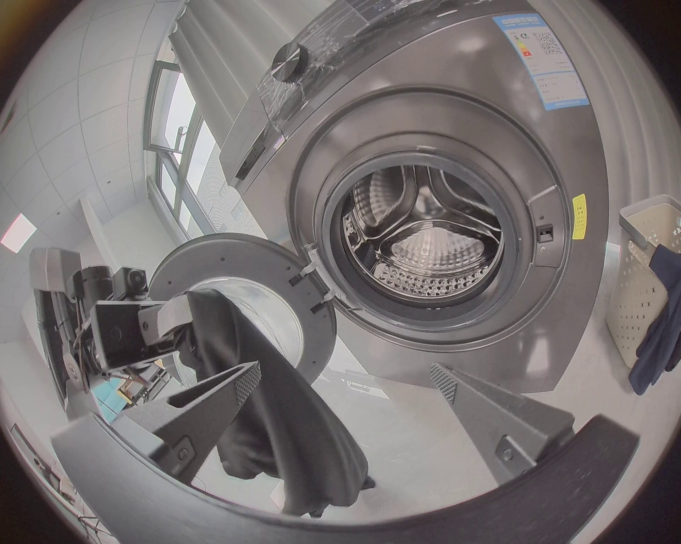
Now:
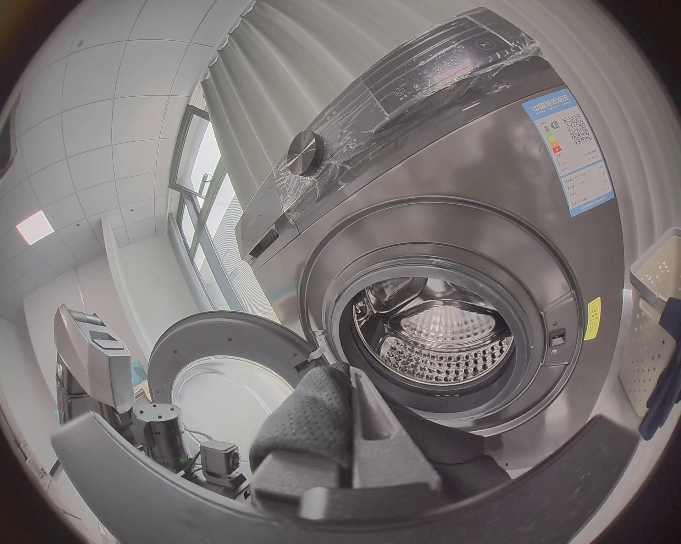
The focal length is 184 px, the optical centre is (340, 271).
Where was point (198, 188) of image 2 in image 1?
[174, 143]
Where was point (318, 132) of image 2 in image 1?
[302, 43]
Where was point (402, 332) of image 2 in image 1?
[393, 257]
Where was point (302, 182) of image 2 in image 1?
[287, 88]
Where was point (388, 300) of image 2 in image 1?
[378, 225]
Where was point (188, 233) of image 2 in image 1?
[169, 193]
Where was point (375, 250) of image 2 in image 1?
[361, 145]
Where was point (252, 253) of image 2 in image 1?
[238, 175]
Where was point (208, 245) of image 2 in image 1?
[192, 201]
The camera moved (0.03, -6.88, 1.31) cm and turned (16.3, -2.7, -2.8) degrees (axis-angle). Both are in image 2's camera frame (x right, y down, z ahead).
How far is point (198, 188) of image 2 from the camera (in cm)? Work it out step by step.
Same point in image 1: (174, 143)
Lens distortion: too large to triangulate
Depth ≈ 192.7 cm
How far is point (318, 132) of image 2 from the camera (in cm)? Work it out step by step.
Same point in image 1: (302, 43)
Lens distortion: too large to triangulate
Depth ≈ 19.4 cm
